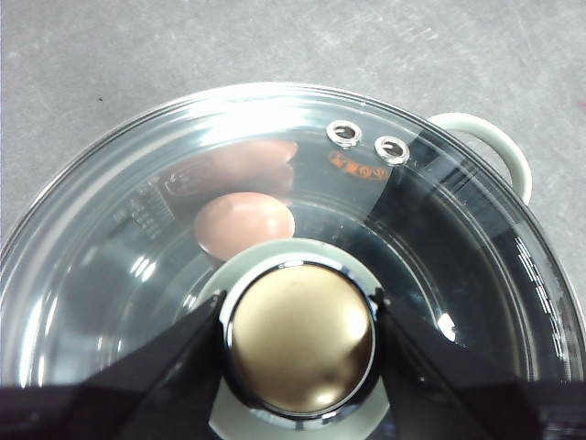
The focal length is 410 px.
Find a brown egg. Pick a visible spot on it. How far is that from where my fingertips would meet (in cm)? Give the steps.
Where the fingertips would meet: at (299, 304), depth ≈ 13.3 cm
Brown egg: at (245, 223), depth ≈ 20.6 cm
Forward = object depth - fingertip depth = 20.6 - 13.3 = 7.3 cm
Right of the fingertips ≈ -2.7 cm
Down from the fingertips ≈ -2.6 cm
Total distance = sqrt(forward^2 + right^2 + down^2) = sqrt(7.3^2 + (-2.7)^2 + (-2.6)^2) = 8.2 cm
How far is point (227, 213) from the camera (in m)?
0.208
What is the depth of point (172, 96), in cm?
36.6
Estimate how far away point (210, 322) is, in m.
0.107
